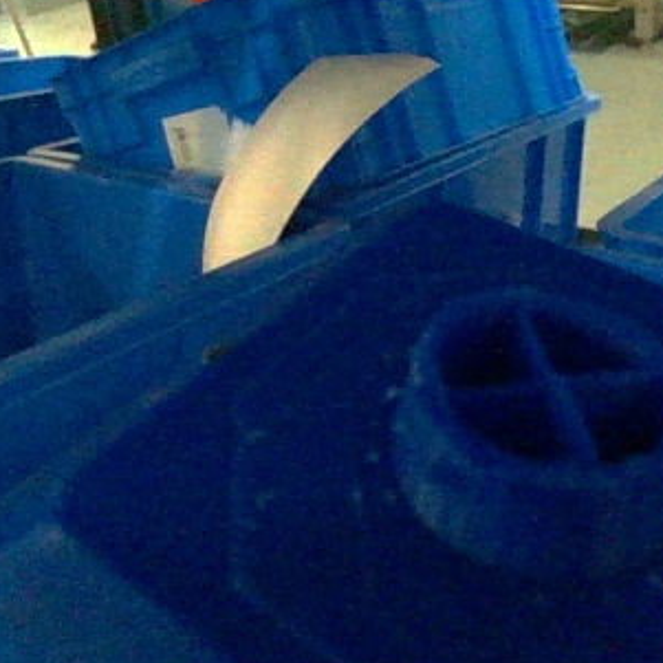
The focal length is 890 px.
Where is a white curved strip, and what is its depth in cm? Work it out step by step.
Location: (289, 150)
Opposite edges: (203, 247), (381, 55)
Size in the image = √((381 - 203)² + (247 - 55)²) = 262 px
Physical size ≈ 17.3 cm
Depth = focal length × physical size / size in the image = 890 × 17.3 / 262 = 58.8 cm
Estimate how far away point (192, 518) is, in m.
0.08
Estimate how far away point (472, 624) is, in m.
0.07
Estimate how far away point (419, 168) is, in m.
0.67
